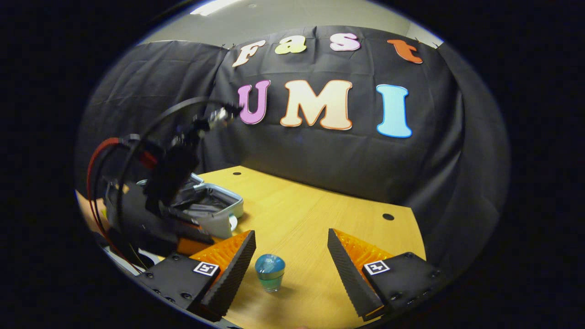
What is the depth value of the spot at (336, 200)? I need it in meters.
0.628 meters
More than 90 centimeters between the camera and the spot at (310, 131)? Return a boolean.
False
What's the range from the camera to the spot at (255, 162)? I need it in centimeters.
88.9 centimeters
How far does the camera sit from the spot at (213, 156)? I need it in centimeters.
102.6 centimeters
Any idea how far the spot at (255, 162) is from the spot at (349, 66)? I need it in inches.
33.8 inches
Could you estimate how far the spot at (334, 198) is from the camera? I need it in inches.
25.6 inches
